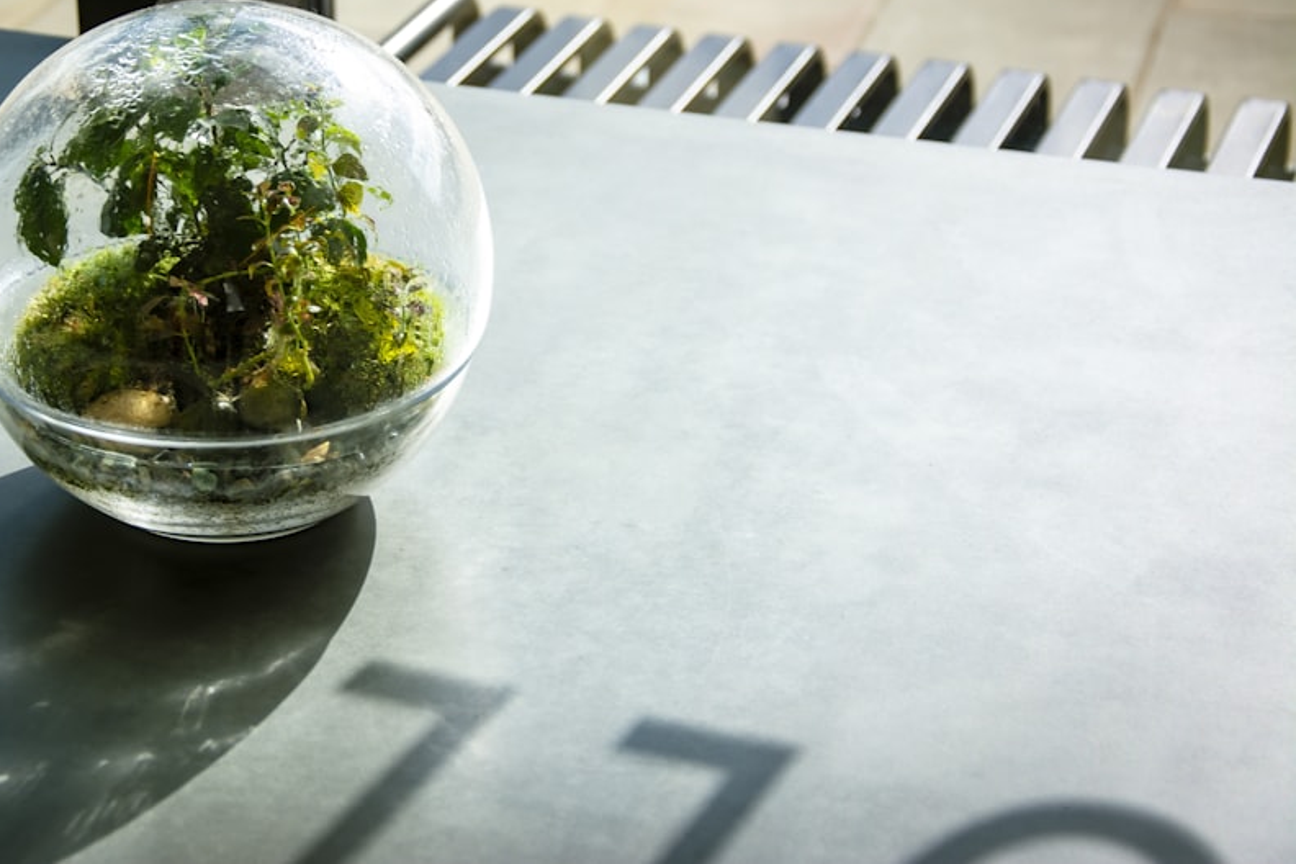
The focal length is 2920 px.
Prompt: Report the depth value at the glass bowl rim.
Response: approximately 112.6 centimeters

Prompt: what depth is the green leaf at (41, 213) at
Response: approximately 114.7 centimeters

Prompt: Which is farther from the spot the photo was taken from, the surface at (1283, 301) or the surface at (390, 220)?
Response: the surface at (1283, 301)

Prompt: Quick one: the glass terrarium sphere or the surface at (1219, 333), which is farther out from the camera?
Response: the surface at (1219, 333)

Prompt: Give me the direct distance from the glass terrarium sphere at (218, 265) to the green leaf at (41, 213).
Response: approximately 7.9 centimeters

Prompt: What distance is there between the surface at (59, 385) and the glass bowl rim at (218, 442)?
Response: approximately 6.9 centimeters

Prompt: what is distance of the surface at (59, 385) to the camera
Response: approximately 114.2 centimeters

